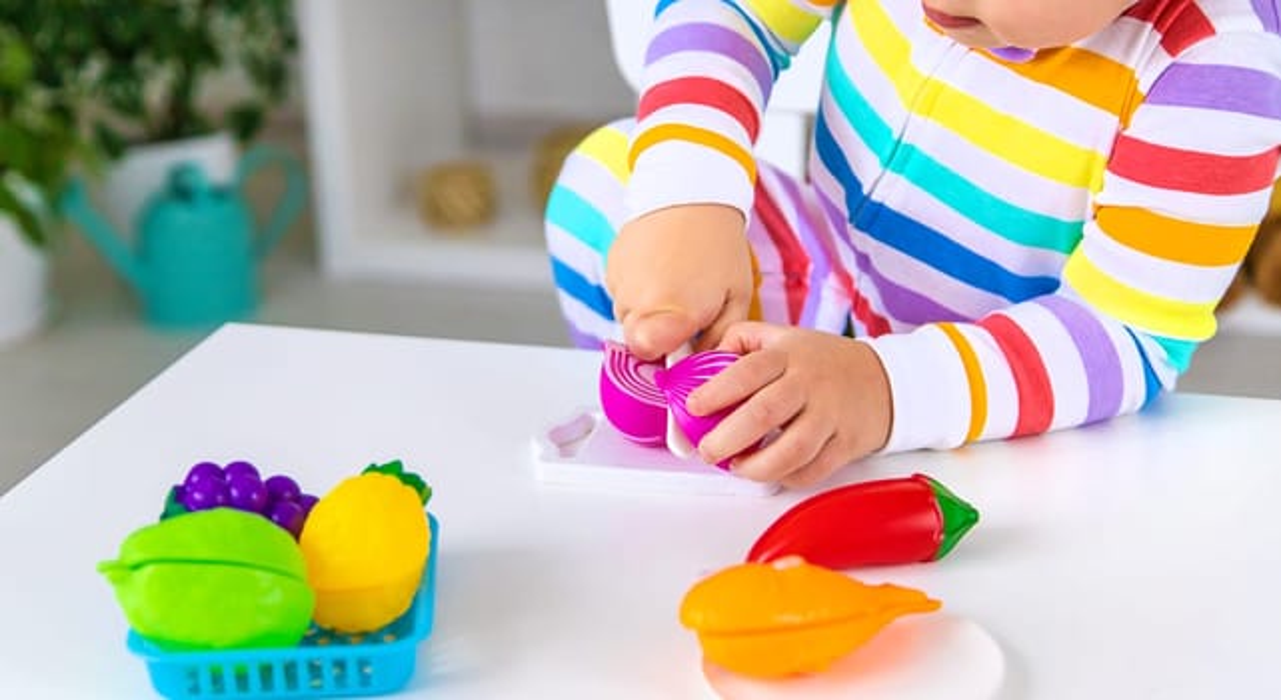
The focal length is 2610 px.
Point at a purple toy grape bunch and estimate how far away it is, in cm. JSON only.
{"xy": [242, 495], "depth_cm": 106.8}
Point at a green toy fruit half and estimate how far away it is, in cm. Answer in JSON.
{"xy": [212, 583], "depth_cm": 99.1}
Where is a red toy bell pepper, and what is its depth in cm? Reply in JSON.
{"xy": [870, 525], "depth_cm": 109.7}
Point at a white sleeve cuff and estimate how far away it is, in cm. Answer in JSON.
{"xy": [686, 179], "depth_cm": 133.2}
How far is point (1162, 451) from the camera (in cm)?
122.9
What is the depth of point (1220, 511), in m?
1.163
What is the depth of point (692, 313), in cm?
125.2
